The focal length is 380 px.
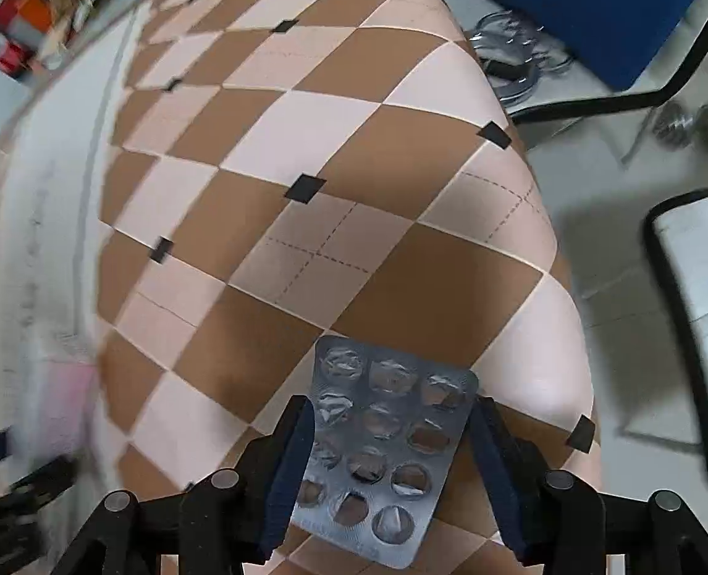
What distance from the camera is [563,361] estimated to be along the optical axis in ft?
0.413

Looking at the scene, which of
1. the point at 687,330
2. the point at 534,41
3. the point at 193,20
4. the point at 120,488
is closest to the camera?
the point at 120,488

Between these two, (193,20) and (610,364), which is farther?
(610,364)

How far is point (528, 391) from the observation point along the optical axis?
0.412ft

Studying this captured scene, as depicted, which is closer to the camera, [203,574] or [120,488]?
[203,574]

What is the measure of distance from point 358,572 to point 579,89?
2.114ft

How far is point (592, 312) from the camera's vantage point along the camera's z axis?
0.725 metres

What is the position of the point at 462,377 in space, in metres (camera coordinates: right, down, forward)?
(0.039, 0.032, 0.131)

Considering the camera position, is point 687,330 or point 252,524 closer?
point 252,524

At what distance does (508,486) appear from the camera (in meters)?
0.074

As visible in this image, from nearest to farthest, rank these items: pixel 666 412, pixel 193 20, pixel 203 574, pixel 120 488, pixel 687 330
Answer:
pixel 203 574
pixel 120 488
pixel 193 20
pixel 687 330
pixel 666 412

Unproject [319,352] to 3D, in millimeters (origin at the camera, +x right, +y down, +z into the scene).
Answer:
(-13, 25, 143)

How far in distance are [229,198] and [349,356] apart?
0.103m

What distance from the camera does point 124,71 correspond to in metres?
0.261

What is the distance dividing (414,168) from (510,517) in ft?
0.438

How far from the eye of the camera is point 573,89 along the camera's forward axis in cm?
46.0

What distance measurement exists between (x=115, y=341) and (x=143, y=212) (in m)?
0.078

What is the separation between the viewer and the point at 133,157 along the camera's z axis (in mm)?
220

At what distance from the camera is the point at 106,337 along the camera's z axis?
0.197 metres

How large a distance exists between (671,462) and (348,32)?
3.241 feet

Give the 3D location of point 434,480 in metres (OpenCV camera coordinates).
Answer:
(0.029, 0.073, 0.129)

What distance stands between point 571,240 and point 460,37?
0.764 metres

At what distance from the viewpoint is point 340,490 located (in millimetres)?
138
